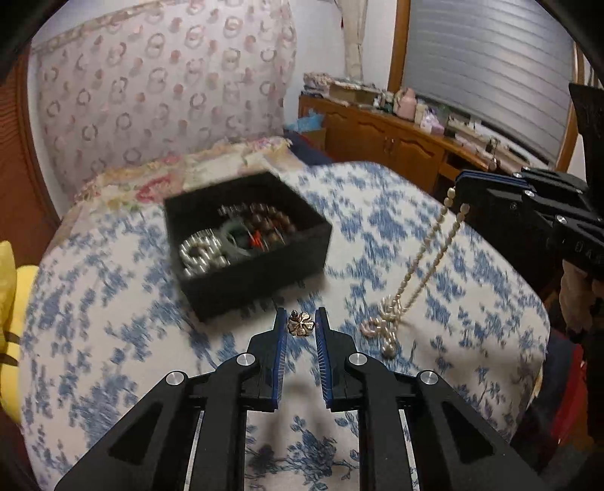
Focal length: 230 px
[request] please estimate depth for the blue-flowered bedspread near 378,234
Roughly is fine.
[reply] ~28 centimeters
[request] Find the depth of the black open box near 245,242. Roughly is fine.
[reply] ~22 centimeters
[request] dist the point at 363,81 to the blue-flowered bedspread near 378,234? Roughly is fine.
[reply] ~212 centimeters
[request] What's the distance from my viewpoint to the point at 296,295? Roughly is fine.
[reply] ~21 centimeters
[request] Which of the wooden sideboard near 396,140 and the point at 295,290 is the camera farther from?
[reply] the wooden sideboard near 396,140
